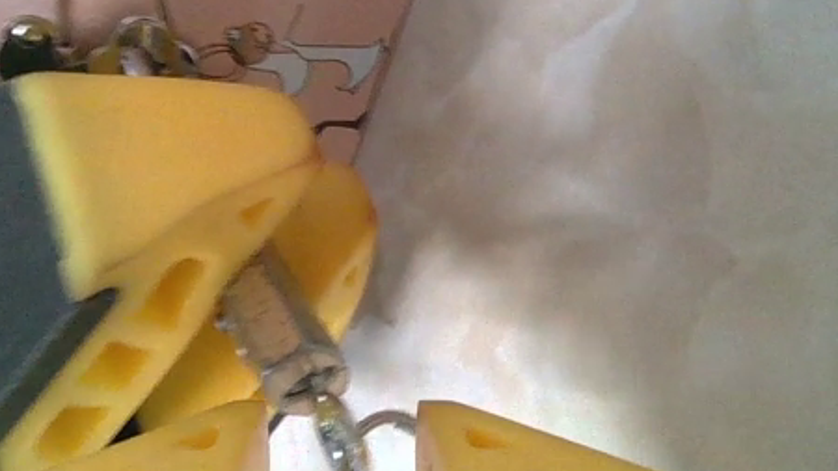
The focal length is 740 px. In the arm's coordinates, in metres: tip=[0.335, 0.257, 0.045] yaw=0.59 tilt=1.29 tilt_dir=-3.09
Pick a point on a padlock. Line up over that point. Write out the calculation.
Padlock: pixel (280, 337)
Where the gripper would land: (579, 411)
Error right in the picture ≈ -0.012 m
Error up in the picture ≈ 0.011 m
Picture right, in the arm's axes = (cos(yaw), sin(yaw)) = (cos(0.59), sin(0.59)) = (0.831, 0.556)
Picture up, in the arm's axes = (-sin(yaw), cos(yaw)) = (-0.556, 0.831)
Move = error right · picture right + error up · picture up = -0.012 · (0.831, 0.556) + 0.011 · (-0.556, 0.831) = (-0.016, 0.002) m
Target = tip + move = (0.335, 0.257) + (-0.016, 0.002) = (0.319, 0.259) m
Distance to move = √((-0.016)² + 0.002²) = 0.016 m
Lined up before the move (within 0.02 m)? 0.016 < 0.02, so yes
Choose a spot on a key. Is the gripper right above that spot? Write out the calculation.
Key: pixel (334, 436)
Where the gripper would land: (579, 411)
Error right in the picture ≈ -0.010 m
Error up in the picture ≈ -0.003 m
Picture right, in the arm's axes = (cos(yaw), sin(yaw)) = (cos(0.59), sin(0.59)) = (0.831, 0.556)
Picture up, in the arm's axes = (-sin(yaw), cos(yaw)) = (-0.556, 0.831)
Move = error right · picture right + error up · picture up = -0.010 · (0.831, 0.556) + (-0.003) · (-0.556, 0.831) = (-0.007, -0.008) m
Target = tip + move = (0.335, 0.257) + (-0.007, -0.008) = (0.328, 0.249) m
Distance to move = √((-0.007)² + (-0.008)²) = 0.011 m
Lined up (within 0.02 m)? 0.011 < 0.02, so yes
